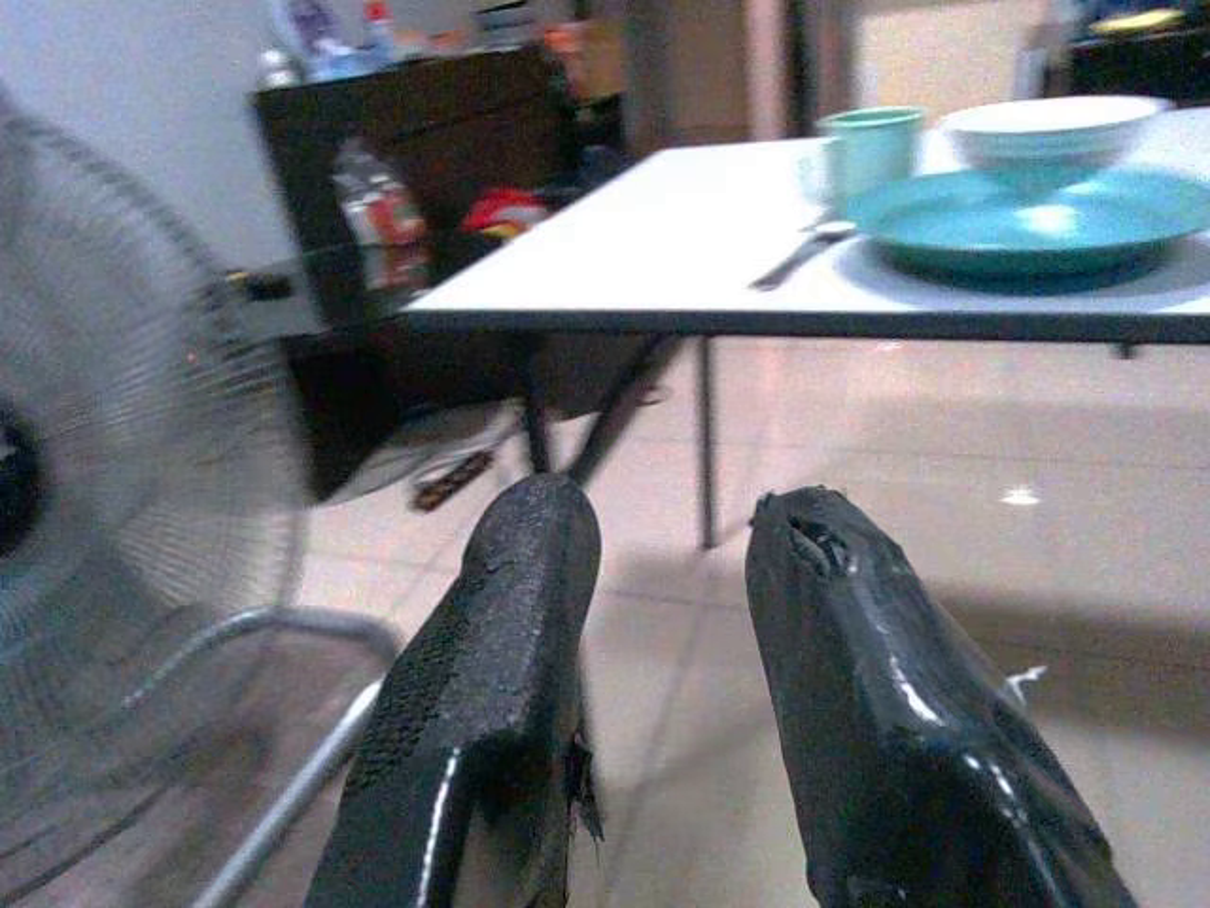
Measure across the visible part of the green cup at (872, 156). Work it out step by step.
True span ≈ 7.2 cm
Opposite edges: (826, 163), (918, 150)
Span in pixels = √((918 − 826)² + (163 − 150)²) = 93 px
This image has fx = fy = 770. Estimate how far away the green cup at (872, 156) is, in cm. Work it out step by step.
Depth = focal length × true span / span in pixels = 770 × 7.2 / 93 = 59.6 cm
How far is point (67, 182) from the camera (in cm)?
45.9
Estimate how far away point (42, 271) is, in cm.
44.5
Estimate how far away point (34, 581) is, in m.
0.45
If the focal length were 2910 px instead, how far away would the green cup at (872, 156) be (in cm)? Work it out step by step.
Depth = focal length × true span / span in pixels = 2910 × 7.2 / 93 = 225.3 cm
